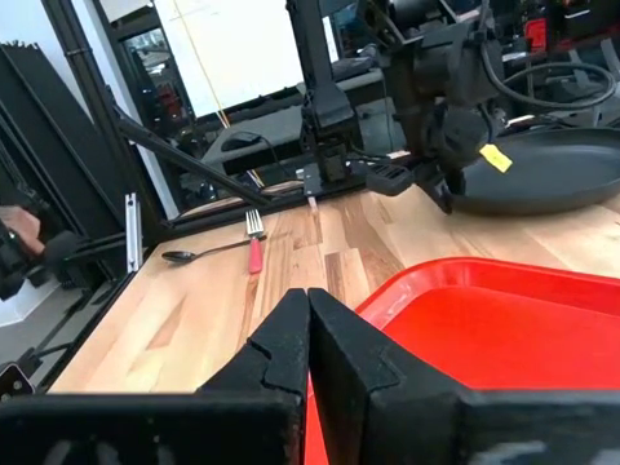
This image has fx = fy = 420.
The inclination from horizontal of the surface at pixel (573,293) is 61°.
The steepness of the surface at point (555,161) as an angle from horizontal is 4°.
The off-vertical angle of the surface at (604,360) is 89°.
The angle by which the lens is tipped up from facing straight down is 67°.
